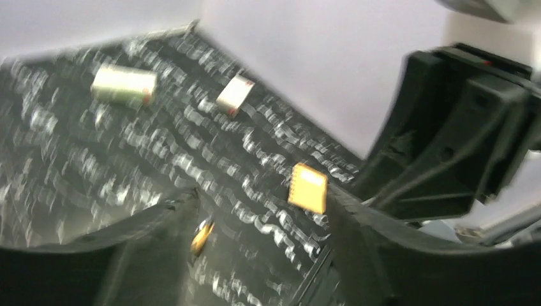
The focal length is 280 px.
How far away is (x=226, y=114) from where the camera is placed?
68.5 centimetres

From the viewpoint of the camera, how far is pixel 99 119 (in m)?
0.54

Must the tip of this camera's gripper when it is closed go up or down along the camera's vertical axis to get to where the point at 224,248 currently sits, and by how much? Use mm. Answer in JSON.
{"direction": "down", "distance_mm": 137}

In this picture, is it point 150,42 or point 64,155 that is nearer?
point 64,155

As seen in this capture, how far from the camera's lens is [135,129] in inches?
21.84

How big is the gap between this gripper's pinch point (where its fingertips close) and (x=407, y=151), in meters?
0.12

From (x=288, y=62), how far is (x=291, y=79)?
50 mm

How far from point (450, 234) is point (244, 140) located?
57.5 cm

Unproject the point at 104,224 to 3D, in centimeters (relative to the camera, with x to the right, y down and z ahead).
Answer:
(-24.5, 10.4, 41.8)

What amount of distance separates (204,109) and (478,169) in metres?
0.59

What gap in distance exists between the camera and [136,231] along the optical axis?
8.1 centimetres

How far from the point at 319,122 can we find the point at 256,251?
1.500ft

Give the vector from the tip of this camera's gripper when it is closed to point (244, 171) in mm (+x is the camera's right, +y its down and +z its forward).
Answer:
(-43, 15, 437)

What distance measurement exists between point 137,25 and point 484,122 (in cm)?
83.6

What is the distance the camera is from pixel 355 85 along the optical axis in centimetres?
70.6

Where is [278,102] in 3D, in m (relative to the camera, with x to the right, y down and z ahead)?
(0.038, -0.153, 0.800)

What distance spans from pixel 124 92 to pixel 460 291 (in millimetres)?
640

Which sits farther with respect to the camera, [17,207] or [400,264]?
[17,207]

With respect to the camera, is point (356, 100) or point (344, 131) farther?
point (344, 131)

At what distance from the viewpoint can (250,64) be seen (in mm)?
868

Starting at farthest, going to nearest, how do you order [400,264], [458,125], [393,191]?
[393,191], [458,125], [400,264]

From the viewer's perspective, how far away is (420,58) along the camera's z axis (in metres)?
0.17

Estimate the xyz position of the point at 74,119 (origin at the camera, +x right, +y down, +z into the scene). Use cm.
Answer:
(-36.3, -6.9, 51.8)

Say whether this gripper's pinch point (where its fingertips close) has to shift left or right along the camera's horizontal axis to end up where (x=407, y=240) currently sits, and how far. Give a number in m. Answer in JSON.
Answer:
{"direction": "right", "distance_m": 0.040}

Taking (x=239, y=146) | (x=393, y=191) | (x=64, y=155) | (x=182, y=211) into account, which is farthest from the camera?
(x=239, y=146)

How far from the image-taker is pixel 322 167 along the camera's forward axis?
2.242 ft

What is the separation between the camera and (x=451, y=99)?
0.17 m
